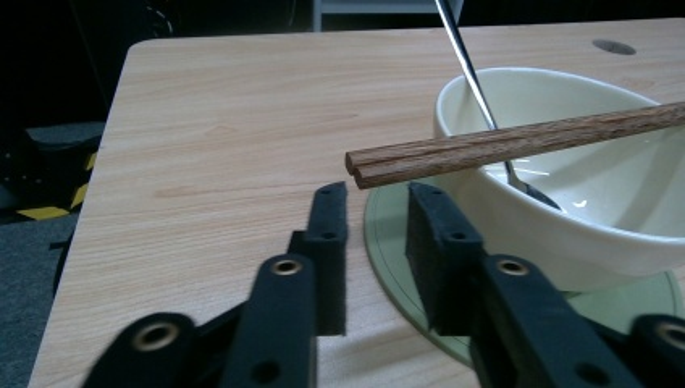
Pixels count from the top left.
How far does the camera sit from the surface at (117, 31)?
41.0 inches
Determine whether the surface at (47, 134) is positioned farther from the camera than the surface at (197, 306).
yes
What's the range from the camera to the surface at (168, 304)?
6.0 inches
